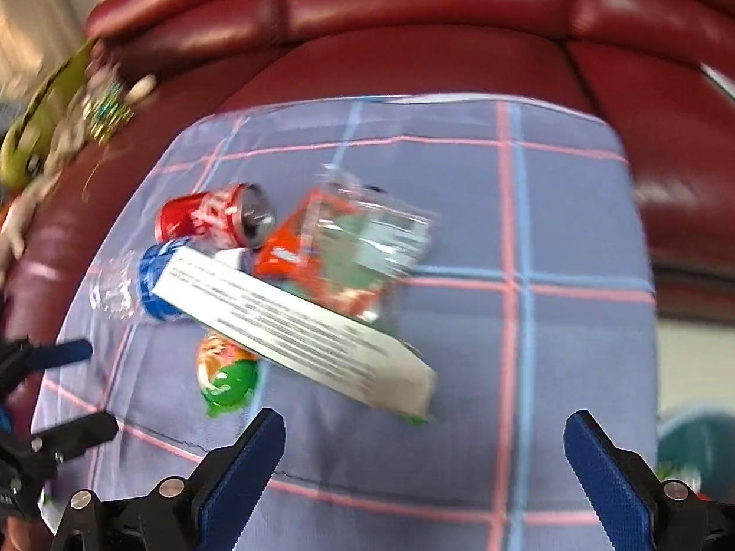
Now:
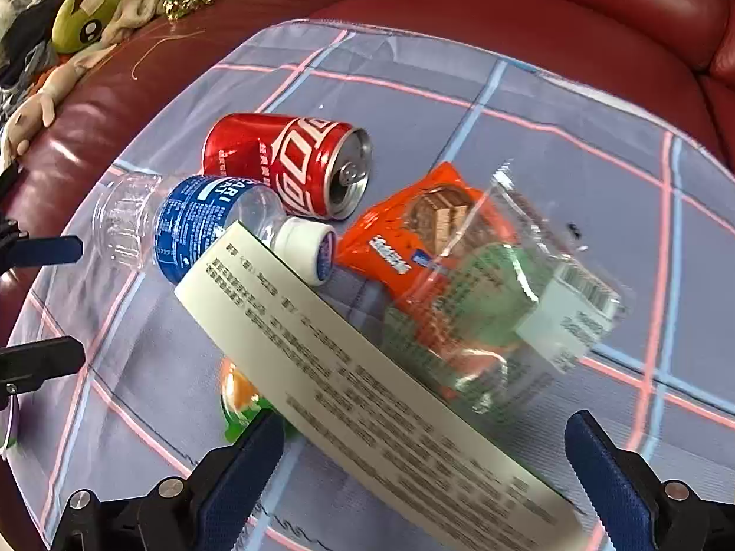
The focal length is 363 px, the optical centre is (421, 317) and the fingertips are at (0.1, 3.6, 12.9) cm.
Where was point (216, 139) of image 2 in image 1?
[162, 220]
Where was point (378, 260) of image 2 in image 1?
[281, 262]
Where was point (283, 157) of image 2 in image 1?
[206, 216]
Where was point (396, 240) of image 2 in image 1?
[289, 245]
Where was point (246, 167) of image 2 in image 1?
[186, 230]
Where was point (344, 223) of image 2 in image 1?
[261, 250]
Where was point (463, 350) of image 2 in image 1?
[346, 295]
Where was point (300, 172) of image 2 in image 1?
[219, 222]
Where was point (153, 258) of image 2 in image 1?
[141, 308]
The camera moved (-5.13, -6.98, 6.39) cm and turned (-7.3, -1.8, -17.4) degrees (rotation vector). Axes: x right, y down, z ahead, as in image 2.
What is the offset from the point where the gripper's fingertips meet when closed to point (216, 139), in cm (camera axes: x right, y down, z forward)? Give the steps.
Match in image 1: (162, 220)
Lens distortion: too large to triangulate
Depth by eye ≈ 16.9 cm
Right of the camera ≈ -12.0 cm
Down from the camera ≈ -10.5 cm
From the fingertips = (right, down, depth) − fingertips = (-12.0, -10.5, 16.9) − (0.1, 3.6, 12.9) = (-12.1, -14.1, 4.0) cm
Would closing now pinch that exact spot? no
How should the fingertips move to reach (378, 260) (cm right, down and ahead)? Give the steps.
Match in image 1: (281, 262)
Lens distortion: too large to triangulate
Depth by eye ≈ 17.6 cm
Right of the camera = (x − centre x) × depth ÷ focal length = (378 − 421) × 17.6 ÷ 363 = -2.1 cm
Down from the camera = (y − centre y) × depth ÷ focal length = (260 − 317) × 17.6 ÷ 363 = -2.8 cm
From the fingertips = (right, down, depth) − fingertips = (-2.1, -2.8, 17.6) − (0.1, 3.6, 12.9) = (-2.2, -6.4, 4.7) cm
Would closing now pinch that exact spot? no
